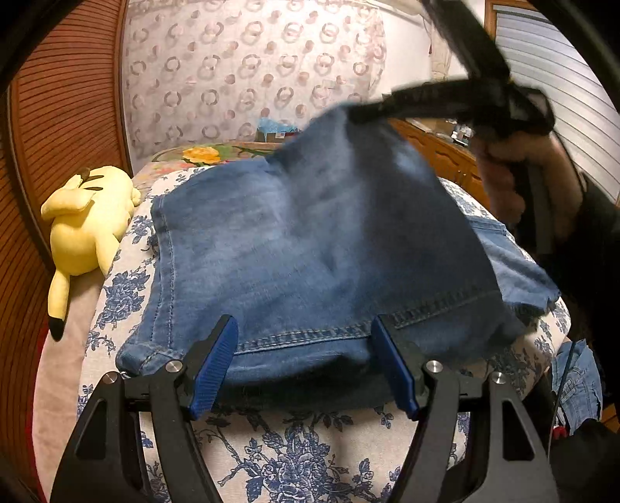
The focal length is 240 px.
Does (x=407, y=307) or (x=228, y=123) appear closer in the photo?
(x=407, y=307)

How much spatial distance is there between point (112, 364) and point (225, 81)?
6.787ft

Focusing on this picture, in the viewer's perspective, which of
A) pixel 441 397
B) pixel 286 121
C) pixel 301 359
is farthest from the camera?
pixel 286 121

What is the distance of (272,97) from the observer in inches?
65.56

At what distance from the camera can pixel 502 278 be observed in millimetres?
249

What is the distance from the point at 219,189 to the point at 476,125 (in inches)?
8.73

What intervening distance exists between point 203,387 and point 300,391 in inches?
2.64

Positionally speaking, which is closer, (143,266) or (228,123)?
(143,266)

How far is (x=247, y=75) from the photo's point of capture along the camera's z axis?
1.47 meters

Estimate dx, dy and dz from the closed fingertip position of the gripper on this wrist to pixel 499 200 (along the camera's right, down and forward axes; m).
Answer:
(0.155, -0.082, 0.007)

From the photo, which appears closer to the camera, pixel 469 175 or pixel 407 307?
pixel 407 307

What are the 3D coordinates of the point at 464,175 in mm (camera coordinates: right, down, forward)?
(1061, -557, 1252)

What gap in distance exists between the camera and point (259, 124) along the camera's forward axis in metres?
1.79

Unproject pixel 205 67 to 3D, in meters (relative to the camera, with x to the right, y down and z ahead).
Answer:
(-0.769, -1.523, 1.314)

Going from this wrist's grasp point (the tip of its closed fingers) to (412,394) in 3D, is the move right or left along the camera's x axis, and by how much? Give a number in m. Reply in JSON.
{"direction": "right", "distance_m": 0.035}

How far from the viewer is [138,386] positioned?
62 millimetres

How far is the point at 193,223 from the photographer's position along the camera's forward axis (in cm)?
20.2

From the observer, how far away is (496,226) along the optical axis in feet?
1.14

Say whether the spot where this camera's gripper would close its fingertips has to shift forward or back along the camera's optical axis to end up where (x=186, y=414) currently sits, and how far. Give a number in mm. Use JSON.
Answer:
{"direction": "back", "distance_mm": 75}

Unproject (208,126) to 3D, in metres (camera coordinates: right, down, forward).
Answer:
(-0.791, -1.123, 1.684)

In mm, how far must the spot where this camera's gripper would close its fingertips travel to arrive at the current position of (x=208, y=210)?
142

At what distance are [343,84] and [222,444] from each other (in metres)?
2.30

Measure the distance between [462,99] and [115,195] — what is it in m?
0.72

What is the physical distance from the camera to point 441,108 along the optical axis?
0.11 metres

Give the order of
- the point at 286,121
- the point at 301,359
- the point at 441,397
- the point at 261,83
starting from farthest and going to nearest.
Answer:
the point at 286,121 > the point at 261,83 > the point at 301,359 > the point at 441,397

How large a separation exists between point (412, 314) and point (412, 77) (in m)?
2.62

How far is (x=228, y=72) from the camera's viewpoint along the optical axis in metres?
1.41
